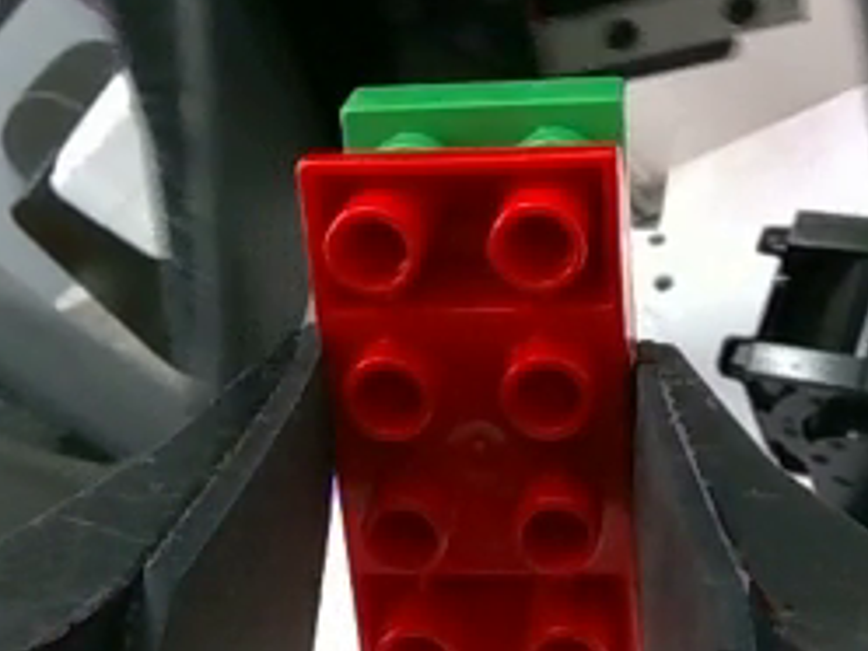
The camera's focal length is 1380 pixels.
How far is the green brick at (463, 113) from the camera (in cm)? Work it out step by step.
Actual size: about 2.9 cm
Edges: (341, 116), (624, 111)
Size in the image = sqrt((624 - 341)^2 + (116 - 111)^2) = 283 px
Depth = focal length * actual size / size in the image = 1380 * 2.9 / 283 = 14.1 cm
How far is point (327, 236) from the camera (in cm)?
13.0
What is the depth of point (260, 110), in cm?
18.9
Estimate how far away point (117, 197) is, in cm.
49.8
